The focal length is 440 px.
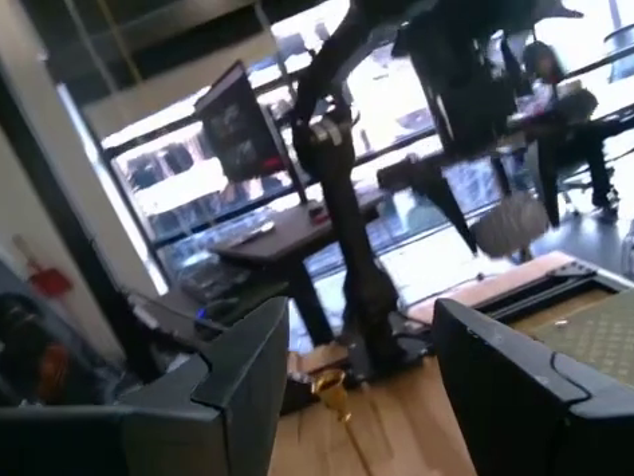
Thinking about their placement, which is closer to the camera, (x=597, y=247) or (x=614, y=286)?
(x=614, y=286)

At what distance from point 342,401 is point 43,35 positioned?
3.995m

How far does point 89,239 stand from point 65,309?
347.7 cm

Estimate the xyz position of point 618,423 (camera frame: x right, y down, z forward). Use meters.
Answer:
(0.035, 0.021, 0.048)

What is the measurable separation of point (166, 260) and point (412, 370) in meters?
3.374

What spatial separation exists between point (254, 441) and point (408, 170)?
32.0 cm

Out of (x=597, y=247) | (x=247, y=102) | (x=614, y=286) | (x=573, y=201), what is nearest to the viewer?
(x=614, y=286)

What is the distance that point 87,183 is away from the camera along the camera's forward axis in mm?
3392

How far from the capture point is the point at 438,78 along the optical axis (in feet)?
1.146

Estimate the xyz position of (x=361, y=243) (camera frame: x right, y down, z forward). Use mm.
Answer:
(67, 8, 657)

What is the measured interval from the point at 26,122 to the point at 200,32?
326.0 centimetres

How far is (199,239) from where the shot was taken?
3.727 m

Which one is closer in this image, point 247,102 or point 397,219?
point 247,102

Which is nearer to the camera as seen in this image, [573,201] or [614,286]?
[614,286]

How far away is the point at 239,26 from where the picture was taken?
3.454 metres

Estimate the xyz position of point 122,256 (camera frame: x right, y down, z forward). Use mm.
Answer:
(-1550, 150, 3493)

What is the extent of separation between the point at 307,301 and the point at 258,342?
1.156 meters

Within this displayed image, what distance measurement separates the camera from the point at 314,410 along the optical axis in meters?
0.710

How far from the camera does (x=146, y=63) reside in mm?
3459

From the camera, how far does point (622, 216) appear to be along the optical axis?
2817mm

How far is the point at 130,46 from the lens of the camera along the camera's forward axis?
11.218ft

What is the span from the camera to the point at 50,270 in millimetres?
3531

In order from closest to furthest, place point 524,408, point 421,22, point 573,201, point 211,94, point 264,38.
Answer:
point 524,408 < point 421,22 < point 211,94 < point 573,201 < point 264,38
